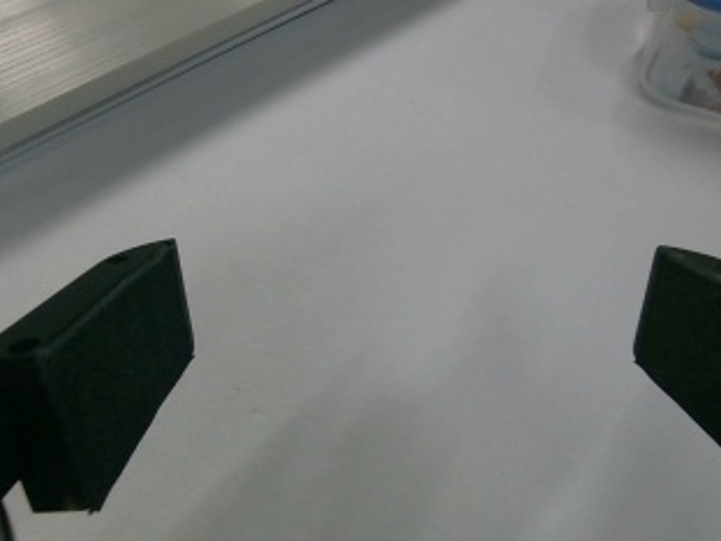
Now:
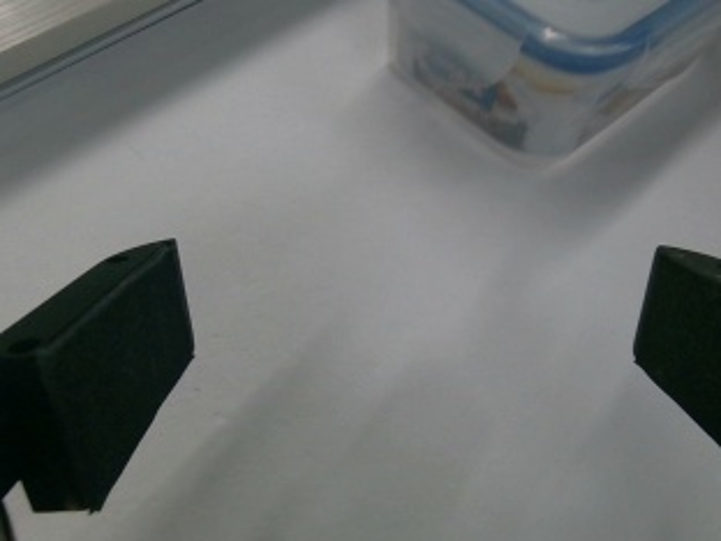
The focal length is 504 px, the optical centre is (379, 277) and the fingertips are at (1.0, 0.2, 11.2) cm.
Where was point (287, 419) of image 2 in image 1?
[319, 418]
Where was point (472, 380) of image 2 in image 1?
[488, 386]
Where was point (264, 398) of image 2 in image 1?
[298, 399]
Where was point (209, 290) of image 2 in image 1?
[246, 301]
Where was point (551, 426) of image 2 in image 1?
[564, 430]
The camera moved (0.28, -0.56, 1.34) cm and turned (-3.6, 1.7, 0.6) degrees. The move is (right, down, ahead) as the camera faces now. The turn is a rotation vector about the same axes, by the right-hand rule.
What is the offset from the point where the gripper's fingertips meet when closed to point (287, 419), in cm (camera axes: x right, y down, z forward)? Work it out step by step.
Match in image 1: (319, 418)
Lens distortion: small
With the camera's turn undone = (319, 418) rotated by (3.6, -1.7, -0.6) degrees = (306, 386)
Shift in y = 386 − 419 = -33 px
Pixels from centre = 386 − 277 = 109 px
Depth = (focal length × move down − pixels from centre × move ahead) ÷ shift = (504 × (-0.56) − 109 × 1.34) ÷ (-33) = (-282.24 − 146.06) ÷ (-33) = -428.3 ÷ (-33) = 13.0 cm
Right of the camera = (x − centre x) × depth ÷ focal length = (287 − 379) × 13.0 ÷ 504 = -2.4 cm
Down from the camera = (y − centre y) × depth ÷ focal length = (419 − 277) × 13.0 ÷ 504 = 3.7 cm
Offset = (right, down, depth) − fingertips = (-2.4, 3.7, 13.0) − (1.0, 0.2, 11.2) = (-3.4, 3.5, 1.8) cm
Between the fingers? no
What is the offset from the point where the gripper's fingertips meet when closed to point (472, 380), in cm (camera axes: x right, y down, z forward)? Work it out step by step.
Match in image 1: (488, 386)
Lens distortion: small
With the camera's turn undone = (488, 386) rotated by (3.6, -1.7, -0.6) degrees = (472, 352)
Shift in y = 352 − 380 = -28 px
Pixels from centre = 352 − 277 = 75 px
Depth = (focal length × move down − pixels from centre × move ahead) ÷ shift = (504 × (-0.56) − 75 × 1.34) ÷ (-28) = (-282.24 − 100.5) ÷ (-28) = -382.74 ÷ (-28) = 13.7 cm
Right of the camera = (x − centre x) × depth ÷ focal length = (472 − 379) × 13.7 ÷ 504 = 2.5 cm
Down from the camera = (y − centre y) × depth ÷ focal length = (380 − 277) × 13.7 ÷ 504 = 2.8 cm
Offset = (right, down, depth) − fingertips = (2.5, 2.8, 13.7) − (1.0, 0.2, 11.2) = (1.5, 2.6, 2.5) cm
Between the fingers? no
